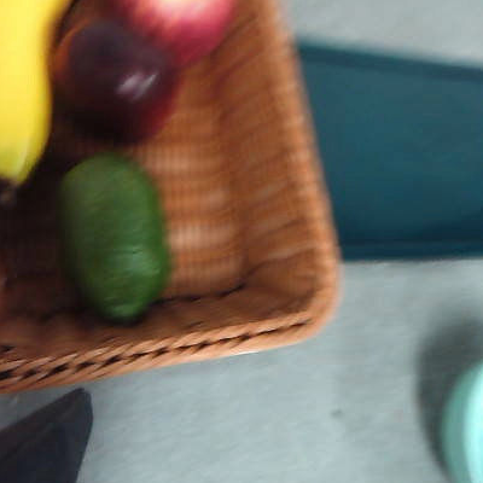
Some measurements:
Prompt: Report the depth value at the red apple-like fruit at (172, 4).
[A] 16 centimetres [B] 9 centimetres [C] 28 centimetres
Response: [C] 28 centimetres

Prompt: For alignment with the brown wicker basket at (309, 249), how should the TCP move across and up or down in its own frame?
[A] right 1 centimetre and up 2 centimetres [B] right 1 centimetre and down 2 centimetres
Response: [B] right 1 centimetre and down 2 centimetres

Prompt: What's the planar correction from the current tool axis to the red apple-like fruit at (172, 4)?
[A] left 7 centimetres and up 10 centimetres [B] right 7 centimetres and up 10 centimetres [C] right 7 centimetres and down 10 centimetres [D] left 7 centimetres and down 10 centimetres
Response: [A] left 7 centimetres and up 10 centimetres

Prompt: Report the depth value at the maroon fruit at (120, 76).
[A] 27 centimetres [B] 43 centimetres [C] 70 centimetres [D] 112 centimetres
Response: [A] 27 centimetres

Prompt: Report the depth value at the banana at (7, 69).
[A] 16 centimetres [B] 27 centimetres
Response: [B] 27 centimetres

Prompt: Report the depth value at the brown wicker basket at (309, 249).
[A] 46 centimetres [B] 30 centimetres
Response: [B] 30 centimetres

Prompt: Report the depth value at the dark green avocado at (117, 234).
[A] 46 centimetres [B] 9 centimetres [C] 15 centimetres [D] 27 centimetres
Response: [D] 27 centimetres

